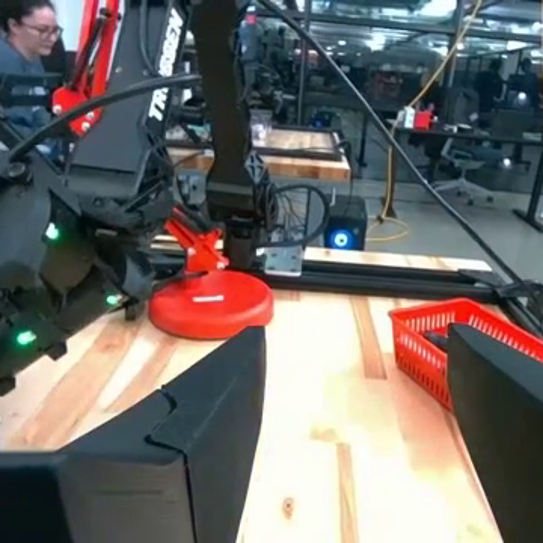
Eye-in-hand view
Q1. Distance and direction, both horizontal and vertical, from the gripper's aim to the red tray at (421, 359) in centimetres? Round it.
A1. 9 cm right; 19 cm down.

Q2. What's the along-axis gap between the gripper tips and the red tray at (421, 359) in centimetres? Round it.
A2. 31 cm.

